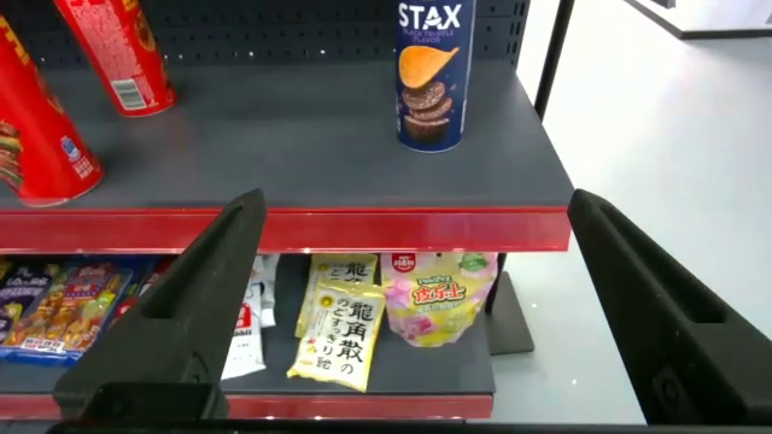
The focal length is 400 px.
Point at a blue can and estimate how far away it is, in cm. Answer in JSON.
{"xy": [436, 22], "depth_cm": 30.1}
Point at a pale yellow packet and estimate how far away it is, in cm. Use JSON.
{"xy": [335, 349], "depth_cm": 68.1}
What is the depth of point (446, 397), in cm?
66.1
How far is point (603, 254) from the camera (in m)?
0.103
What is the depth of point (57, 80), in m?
0.533
